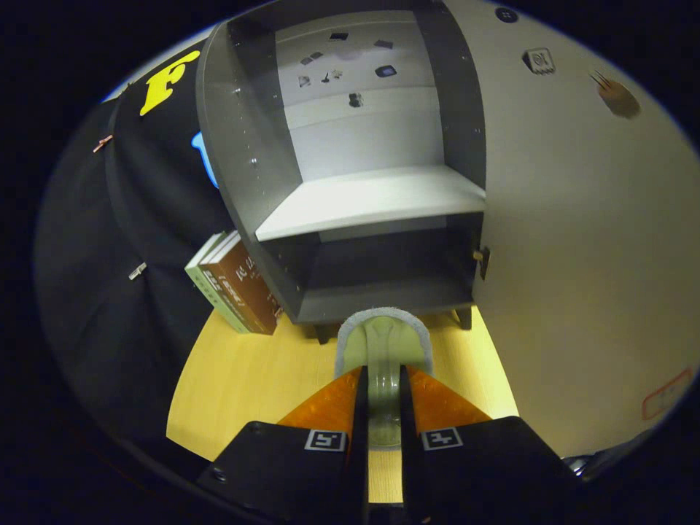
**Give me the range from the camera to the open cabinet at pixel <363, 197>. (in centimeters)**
approximately 37cm

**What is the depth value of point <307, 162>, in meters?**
approximately 0.52m

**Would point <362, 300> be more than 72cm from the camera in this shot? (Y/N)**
N

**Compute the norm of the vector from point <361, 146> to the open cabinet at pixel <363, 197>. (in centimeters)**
approximately 22cm

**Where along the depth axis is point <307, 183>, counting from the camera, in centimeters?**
approximately 53cm

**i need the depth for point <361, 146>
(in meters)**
approximately 0.49m

